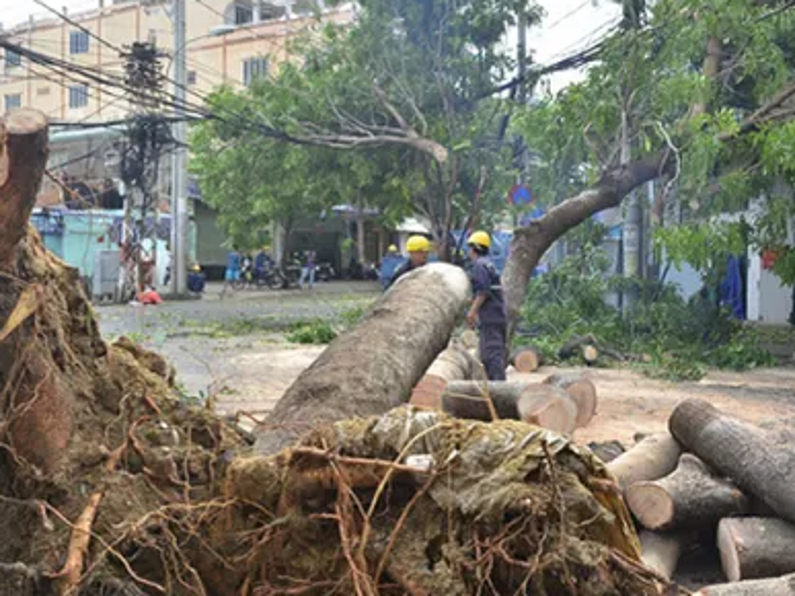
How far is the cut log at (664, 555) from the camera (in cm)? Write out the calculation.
Edges: (666, 532), (666, 579)
Real size ≈ 25.3 cm
Size in pixels = 579 - 532 = 47 px
Focal length ≈ 950 px
Distance = focal length × real size / size in pixels = 950 × 25.3 / 47 = 511.4 cm
